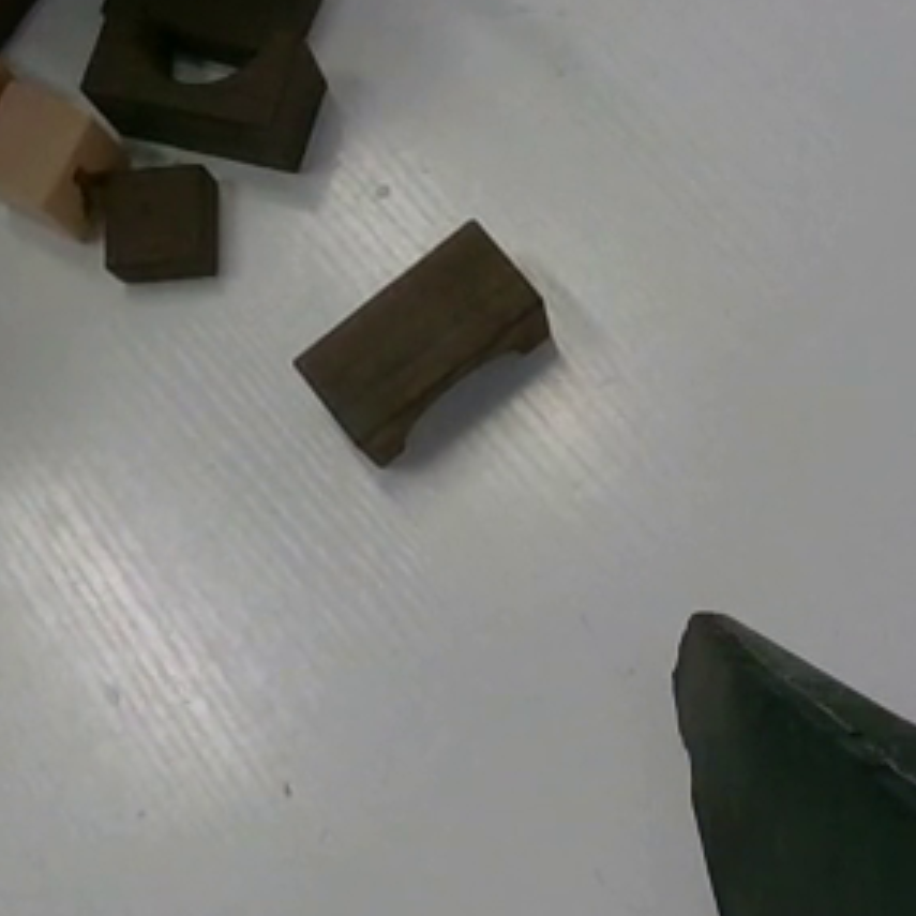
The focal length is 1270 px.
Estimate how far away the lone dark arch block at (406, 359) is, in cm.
31.6
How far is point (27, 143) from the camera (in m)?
0.354
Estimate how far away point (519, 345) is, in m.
0.326
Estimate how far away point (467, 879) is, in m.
0.320
